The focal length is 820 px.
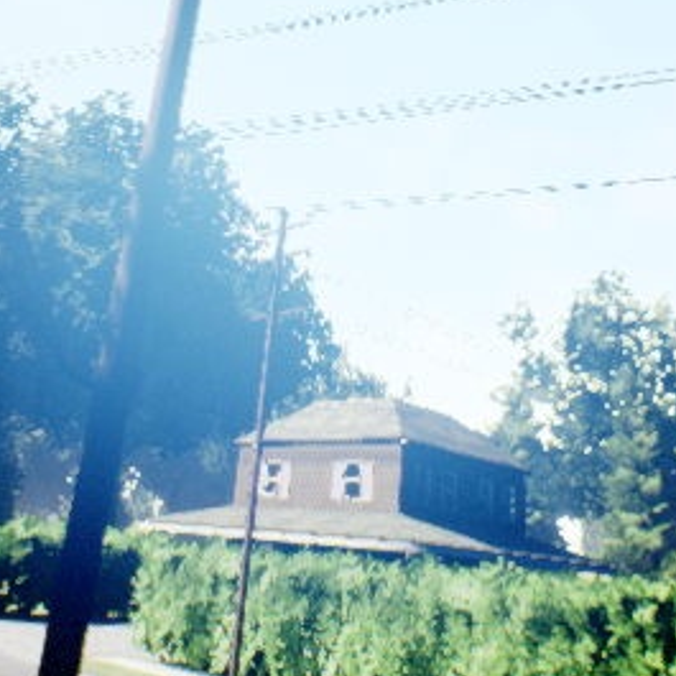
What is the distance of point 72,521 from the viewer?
16.5 ft

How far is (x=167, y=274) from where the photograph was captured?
6160 cm

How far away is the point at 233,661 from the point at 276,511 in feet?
61.7

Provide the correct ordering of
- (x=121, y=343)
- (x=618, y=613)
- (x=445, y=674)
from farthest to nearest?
(x=445, y=674) > (x=618, y=613) > (x=121, y=343)

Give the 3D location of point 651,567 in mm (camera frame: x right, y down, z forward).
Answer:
(26426, 18265, 77077)

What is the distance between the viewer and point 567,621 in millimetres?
17723

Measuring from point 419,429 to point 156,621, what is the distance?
16767mm

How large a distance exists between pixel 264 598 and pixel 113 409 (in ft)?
62.1

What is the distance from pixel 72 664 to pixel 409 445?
3300cm

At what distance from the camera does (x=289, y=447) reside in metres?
41.4

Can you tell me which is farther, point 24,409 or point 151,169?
point 24,409

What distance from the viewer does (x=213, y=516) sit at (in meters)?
40.8

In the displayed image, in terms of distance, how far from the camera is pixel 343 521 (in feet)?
119

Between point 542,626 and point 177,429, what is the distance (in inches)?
2092

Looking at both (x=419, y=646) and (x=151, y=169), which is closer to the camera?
(x=151, y=169)

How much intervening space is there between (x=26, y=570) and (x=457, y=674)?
2116 cm

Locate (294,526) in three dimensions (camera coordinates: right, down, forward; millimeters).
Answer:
(-1909, 7287, 36369)

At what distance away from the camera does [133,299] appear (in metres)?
5.32

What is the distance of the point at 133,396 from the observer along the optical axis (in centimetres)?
6858

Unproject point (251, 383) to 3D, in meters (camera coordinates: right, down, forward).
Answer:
(-6.92, 2.95, 65.87)

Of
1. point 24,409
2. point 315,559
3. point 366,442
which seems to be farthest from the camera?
point 24,409

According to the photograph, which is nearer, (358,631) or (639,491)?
(358,631)

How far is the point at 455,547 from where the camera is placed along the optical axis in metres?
33.8
